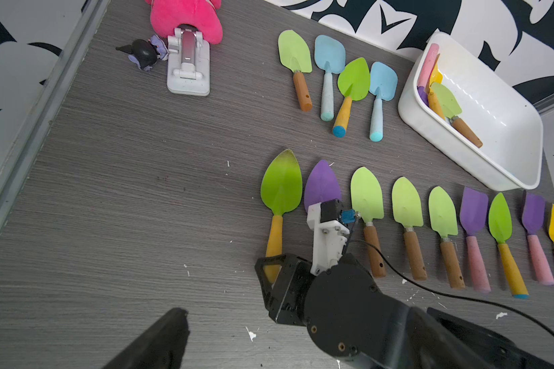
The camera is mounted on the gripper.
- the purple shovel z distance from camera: 40.0 cm
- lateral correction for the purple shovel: right 5.3 cm
